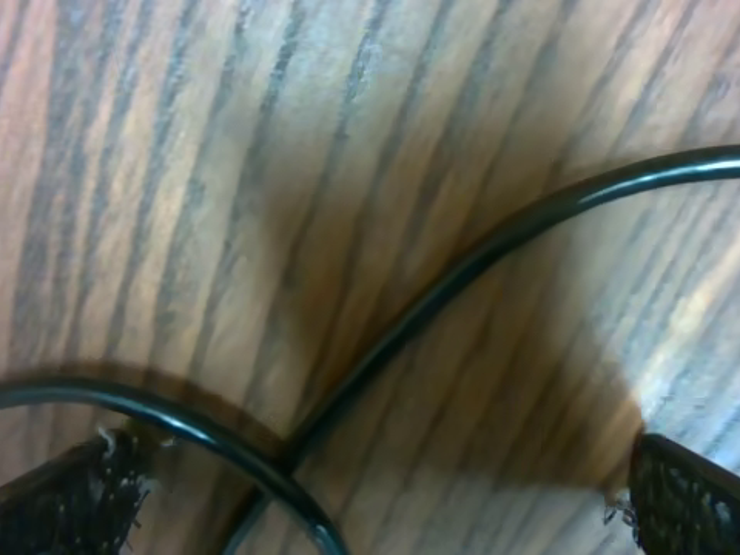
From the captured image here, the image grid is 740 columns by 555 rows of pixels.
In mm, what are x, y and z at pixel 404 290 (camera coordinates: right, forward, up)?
(6, 90, -2)

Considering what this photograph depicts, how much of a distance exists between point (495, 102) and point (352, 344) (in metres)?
0.05

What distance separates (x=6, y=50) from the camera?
84mm

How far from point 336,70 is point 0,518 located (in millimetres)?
78

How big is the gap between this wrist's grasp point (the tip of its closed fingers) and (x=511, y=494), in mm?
26

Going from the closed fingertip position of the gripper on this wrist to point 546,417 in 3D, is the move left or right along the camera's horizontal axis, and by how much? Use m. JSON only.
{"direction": "right", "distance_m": 0.030}

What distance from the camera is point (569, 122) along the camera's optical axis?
8.2cm

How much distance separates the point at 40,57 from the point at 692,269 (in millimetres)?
118

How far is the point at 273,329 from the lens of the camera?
3.67 inches

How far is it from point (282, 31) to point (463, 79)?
0.03 meters

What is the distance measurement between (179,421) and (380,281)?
46mm

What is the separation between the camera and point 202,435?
95 mm

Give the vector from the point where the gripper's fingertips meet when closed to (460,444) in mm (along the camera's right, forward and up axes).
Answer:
(14, 2, 2)

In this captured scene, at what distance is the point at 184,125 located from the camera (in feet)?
0.28

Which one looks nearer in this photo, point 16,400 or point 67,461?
point 67,461

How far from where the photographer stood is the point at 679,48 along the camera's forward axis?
79 millimetres

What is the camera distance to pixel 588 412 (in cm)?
9.4

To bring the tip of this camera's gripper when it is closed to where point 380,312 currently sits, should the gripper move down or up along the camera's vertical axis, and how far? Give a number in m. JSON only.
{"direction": "up", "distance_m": 0.028}

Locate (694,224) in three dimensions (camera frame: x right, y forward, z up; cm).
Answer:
(5.7, 8.5, 0.9)

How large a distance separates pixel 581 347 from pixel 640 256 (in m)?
0.02

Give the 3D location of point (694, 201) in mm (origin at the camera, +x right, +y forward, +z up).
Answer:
(57, 84, 13)

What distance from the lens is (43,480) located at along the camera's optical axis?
71 mm

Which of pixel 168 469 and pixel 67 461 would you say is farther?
pixel 168 469

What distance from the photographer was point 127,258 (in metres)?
0.09
